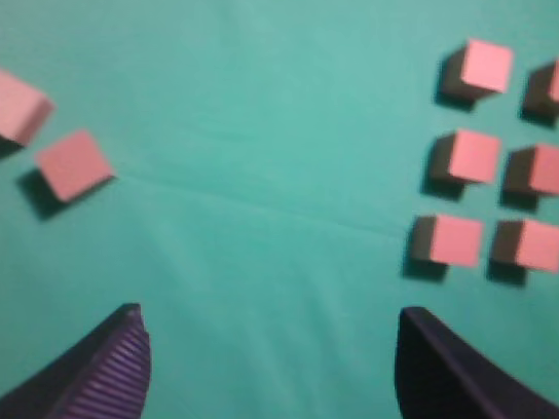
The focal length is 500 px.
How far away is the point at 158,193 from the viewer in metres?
0.324

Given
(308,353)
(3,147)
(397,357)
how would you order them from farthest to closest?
(308,353) → (3,147) → (397,357)

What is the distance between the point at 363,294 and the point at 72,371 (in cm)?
27.0

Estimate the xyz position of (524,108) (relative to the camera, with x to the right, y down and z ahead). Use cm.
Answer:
(17.4, -7.2, 36.1)

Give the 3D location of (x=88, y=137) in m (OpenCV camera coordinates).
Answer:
(-0.107, -0.041, 0.283)

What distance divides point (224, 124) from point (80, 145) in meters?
0.092

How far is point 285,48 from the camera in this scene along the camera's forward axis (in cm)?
33.9

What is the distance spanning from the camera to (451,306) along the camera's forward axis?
13.77 inches

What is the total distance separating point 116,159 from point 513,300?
0.931ft

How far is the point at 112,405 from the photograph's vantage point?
9.5cm

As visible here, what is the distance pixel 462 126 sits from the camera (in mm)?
353

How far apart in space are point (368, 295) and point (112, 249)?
16.8 cm

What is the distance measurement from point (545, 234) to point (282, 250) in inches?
6.67

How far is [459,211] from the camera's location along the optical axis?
1.152 feet

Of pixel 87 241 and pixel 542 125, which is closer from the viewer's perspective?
pixel 87 241

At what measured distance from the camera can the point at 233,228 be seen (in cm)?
33.0

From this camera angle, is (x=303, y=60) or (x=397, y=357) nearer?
(x=397, y=357)

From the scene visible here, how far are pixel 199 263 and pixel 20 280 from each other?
0.342ft

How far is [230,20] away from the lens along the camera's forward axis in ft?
1.088

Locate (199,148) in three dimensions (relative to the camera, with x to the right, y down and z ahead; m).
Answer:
(-0.052, -0.040, 0.327)

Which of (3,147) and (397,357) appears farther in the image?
(3,147)

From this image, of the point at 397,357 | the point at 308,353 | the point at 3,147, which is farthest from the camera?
the point at 308,353

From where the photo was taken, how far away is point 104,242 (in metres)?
0.311
